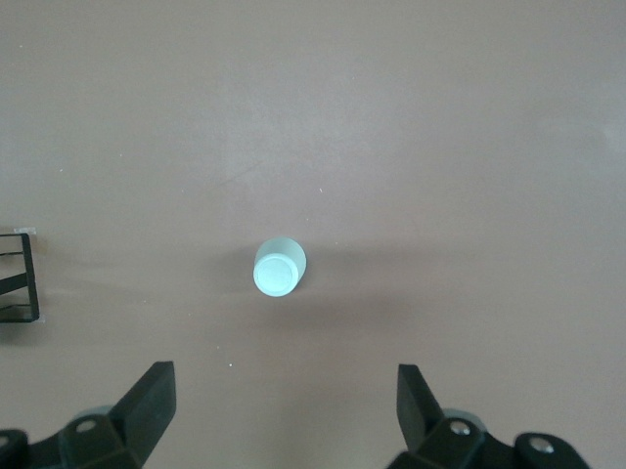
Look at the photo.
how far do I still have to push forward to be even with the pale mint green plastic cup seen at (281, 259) 0.311 meters more.
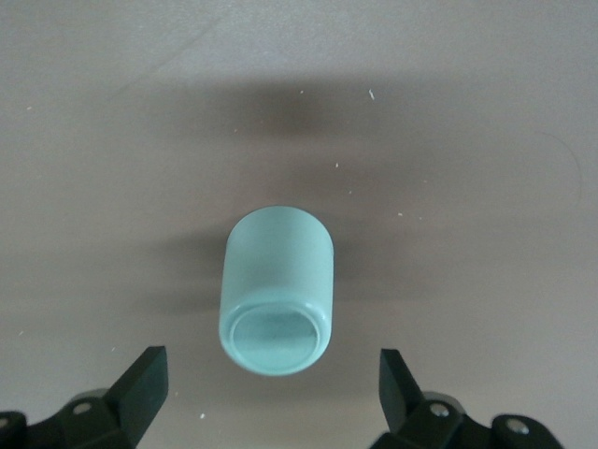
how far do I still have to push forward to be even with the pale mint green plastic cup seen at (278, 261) 0.034 meters more.
